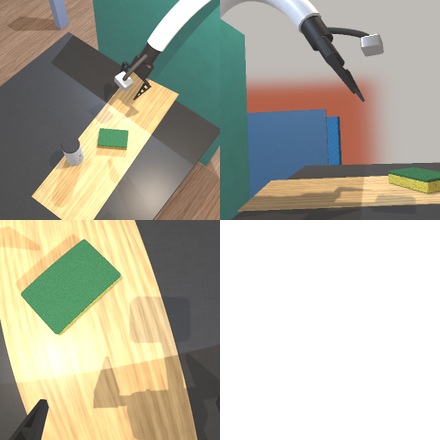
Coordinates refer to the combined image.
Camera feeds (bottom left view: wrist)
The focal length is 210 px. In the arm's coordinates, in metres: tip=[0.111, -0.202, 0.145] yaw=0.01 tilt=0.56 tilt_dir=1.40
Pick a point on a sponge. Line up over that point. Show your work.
Sponge: pixel (71, 286)
Going straight down, the gripper lands at: (106, 367)
Gap right in the picture ~ -0.047 m
Gap up in the picture ~ 0.102 m
Picture right, in the arm's axes = (cos(yaw), sin(yaw)) = (cos(0.01), sin(0.01)) = (1.000, 0.010)
Picture up, in the arm's axes = (-sin(yaw), cos(yaw)) = (-0.010, 1.000)
Move = gap right * picture right + gap up * picture up = -0.047 * (1.000, 0.010) + 0.102 * (-0.010, 1.000) = (-0.048, 0.102) m
New position = tip + move = (0.111, -0.202) + (-0.048, 0.102) = (0.063, -0.100) m
Distance to move = sqrt((-0.048)**2 + 0.102**2) = 0.113 m
Lined up already (within 0.02 m)? 0.113 >= 0.02, so no
